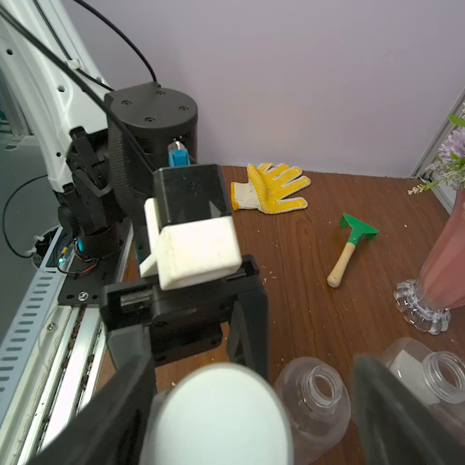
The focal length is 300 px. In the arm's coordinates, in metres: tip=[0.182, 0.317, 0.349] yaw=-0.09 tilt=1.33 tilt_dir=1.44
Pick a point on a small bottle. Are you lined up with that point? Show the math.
Small bottle: pixel (313, 393)
Spot straight below the gripper: (242, 372)
Offset right in the picture ≈ 0.089 m
Offset up in the picture ≈ 0.055 m, ignoring height (the point only appears below the landing spot because of the viewpoint)
Picture right, in the arm's axes = (cos(yaw), sin(yaw)) = (cos(-0.09), sin(-0.09)) = (0.996, -0.090)
Picture up, in the arm's axes = (-sin(yaw), cos(yaw)) = (0.090, 0.996)
Move = offset right × picture right + offset up × picture up = 0.089 × (0.996, -0.090) + 0.055 × (0.090, 0.996) = (0.094, 0.047) m
Goal = tip + move = (0.182, 0.317) + (0.094, 0.047) = (0.276, 0.364) m
Distance to move = √(0.094² + 0.047²) = 0.105 m
Lined up (within 0.02 m)? 0.105 ≥ 0.02, so no
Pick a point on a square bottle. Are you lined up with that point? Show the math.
Square bottle: pixel (444, 383)
Spot straight below the gripper: (242, 372)
Offset right in the picture ≈ 0.225 m
Offset up in the picture ≈ 0.075 m, ignoring height (the point only appears below the landing spot because of the viewpoint)
Picture right, in the arm's axes = (cos(yaw), sin(yaw)) = (cos(-0.09), sin(-0.09)) = (0.996, -0.090)
Picture up, in the arm's axes = (-sin(yaw), cos(yaw)) = (0.090, 0.996)
Move = offset right × picture right + offset up × picture up = 0.225 × (0.996, -0.090) + 0.075 × (0.090, 0.996) = (0.231, 0.054) m
Goal = tip + move = (0.182, 0.317) + (0.231, 0.054) = (0.413, 0.371) m
Distance to move = √(0.231² + 0.054²) = 0.237 m
Lined up (within 0.02 m)? 0.237 ≥ 0.02, so no
